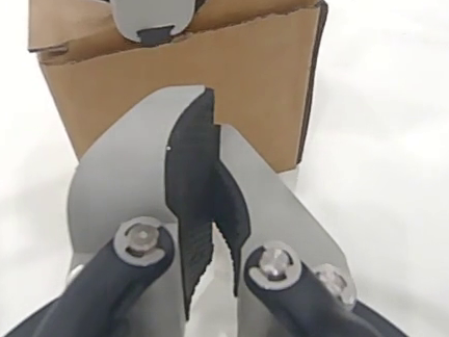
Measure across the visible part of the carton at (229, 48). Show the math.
True span ≈ 8.9 cm
Opposite edges: (58, 112), (326, 13)
Span in pixels = √((326 - 58)² + (112 - 13)²) = 286 px
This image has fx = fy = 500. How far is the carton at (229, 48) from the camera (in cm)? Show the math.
Distance = focal length × true span / span in pixels = 500 × 8.9 / 286 = 15.6 cm
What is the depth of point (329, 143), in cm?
21.4
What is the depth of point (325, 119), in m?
0.223
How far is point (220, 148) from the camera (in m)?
0.117
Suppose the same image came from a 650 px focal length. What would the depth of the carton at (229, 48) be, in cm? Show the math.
Distance = focal length × true span / span in pixels = 650 × 8.9 / 286 = 20.2 cm
